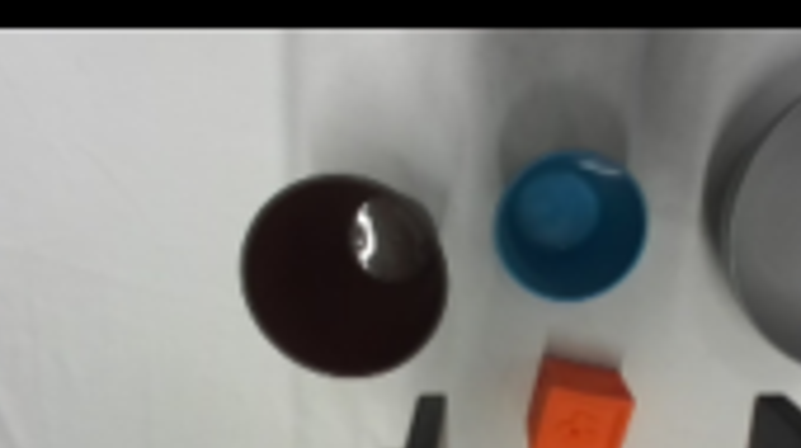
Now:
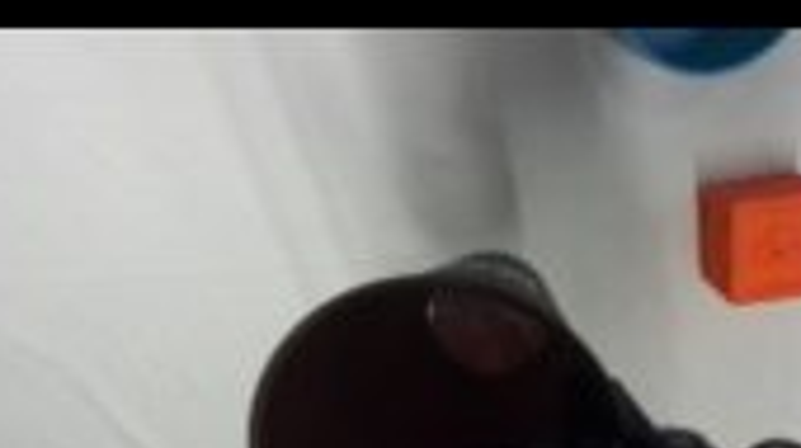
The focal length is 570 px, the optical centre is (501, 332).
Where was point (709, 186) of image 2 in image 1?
[551, 357]
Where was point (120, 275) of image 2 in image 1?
[32, 253]
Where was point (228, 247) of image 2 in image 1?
[141, 265]
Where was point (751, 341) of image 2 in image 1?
out of view
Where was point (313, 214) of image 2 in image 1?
[226, 265]
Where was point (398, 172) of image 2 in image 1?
hidden
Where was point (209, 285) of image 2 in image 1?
[112, 289]
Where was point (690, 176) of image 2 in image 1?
[540, 345]
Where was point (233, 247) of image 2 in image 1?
[146, 266]
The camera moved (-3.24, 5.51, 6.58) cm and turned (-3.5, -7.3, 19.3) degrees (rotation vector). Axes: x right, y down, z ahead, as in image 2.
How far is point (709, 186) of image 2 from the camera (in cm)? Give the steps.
Same point in image 1: (551, 357)
Lens distortion: small
With the camera's turn undone = (551, 357) rotated by (3.5, 7.3, -19.3) degrees = (624, 292)
Shift in y = 292 - 186 = 106 px
Pixels from centre = 292 - 332 = -40 px
Depth = (focal length * move down - pixels from centre * move ahead) / shift = (570 * 5.51 - (-40) * 6.58) / 106 = (3140.7 - (-263.2)) / 106 = 3403.9 / 106 = 32.1 cm
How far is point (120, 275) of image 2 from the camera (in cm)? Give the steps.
Same point in image 1: (32, 253)
Lens distortion: small
With the camera's turn undone = (32, 253) rotated by (3.5, 7.3, -19.3) degrees = (136, 361)
Shift in y = 361 - 275 = 86 px
Pixels from centre = 361 - 332 = 29 px
Depth = (focal length * move down - pixels from centre * move ahead) / shift = (570 * 5.51 - 29 * 6.58) / 86 = (3140.7 - 190.82) / 86 = 2949.88 / 86 = 34.3 cm
